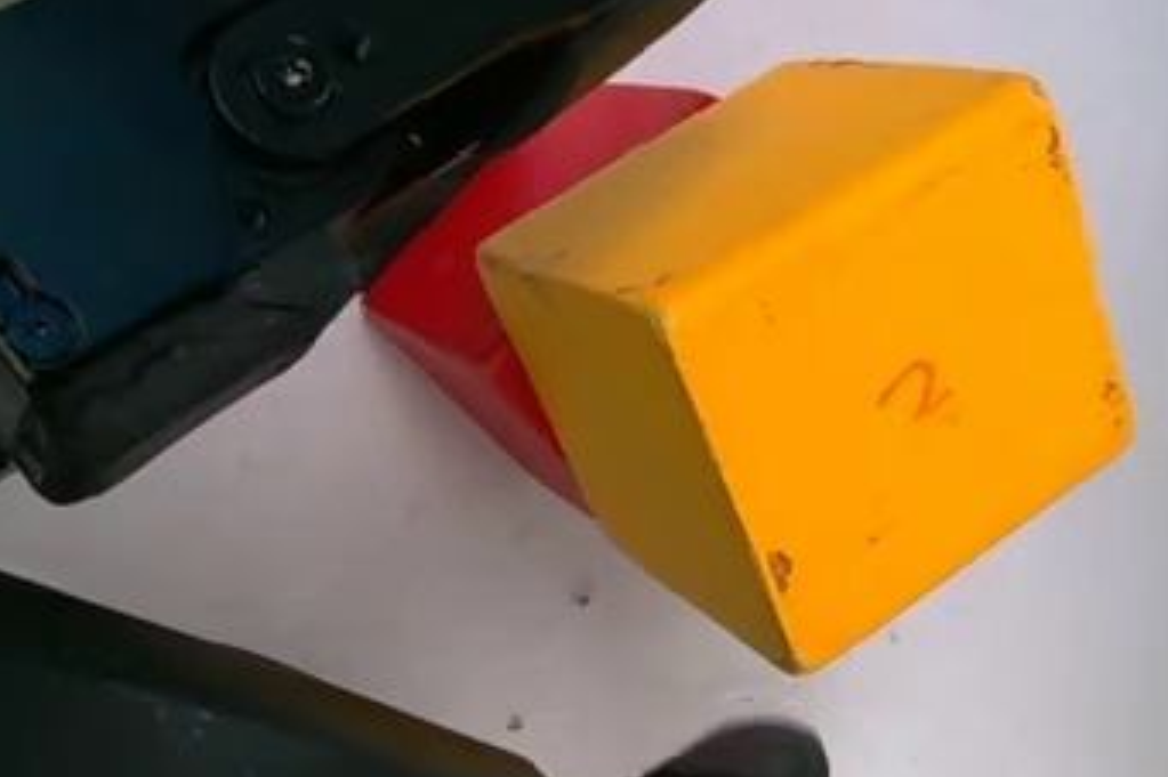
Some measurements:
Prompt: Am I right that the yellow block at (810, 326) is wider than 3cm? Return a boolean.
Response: true

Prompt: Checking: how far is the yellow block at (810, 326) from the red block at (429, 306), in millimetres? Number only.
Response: 77

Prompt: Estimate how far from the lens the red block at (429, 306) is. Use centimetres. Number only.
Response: 19.5

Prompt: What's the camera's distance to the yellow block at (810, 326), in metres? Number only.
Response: 0.128

